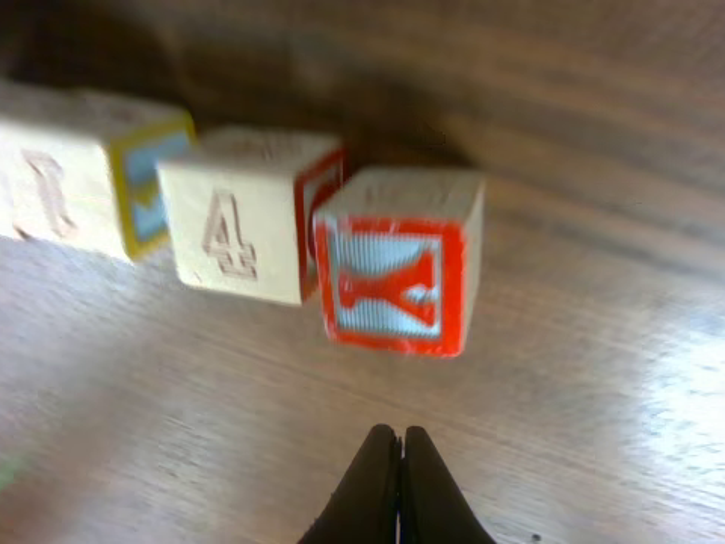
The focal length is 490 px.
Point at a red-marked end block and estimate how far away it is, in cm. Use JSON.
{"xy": [397, 224], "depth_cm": 8.8}
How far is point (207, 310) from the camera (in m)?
0.15
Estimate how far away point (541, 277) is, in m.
0.12
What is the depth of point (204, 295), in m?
0.15
